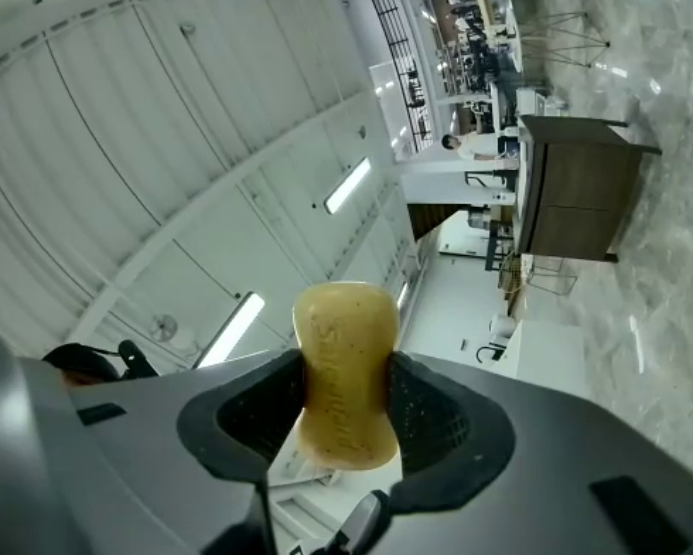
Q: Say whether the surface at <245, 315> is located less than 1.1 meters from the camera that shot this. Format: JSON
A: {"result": false}
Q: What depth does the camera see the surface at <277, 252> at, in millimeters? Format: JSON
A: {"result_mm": 2189}
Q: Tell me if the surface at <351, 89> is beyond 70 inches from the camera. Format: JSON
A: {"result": true}
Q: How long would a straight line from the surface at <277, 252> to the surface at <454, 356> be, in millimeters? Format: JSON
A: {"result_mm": 4605}
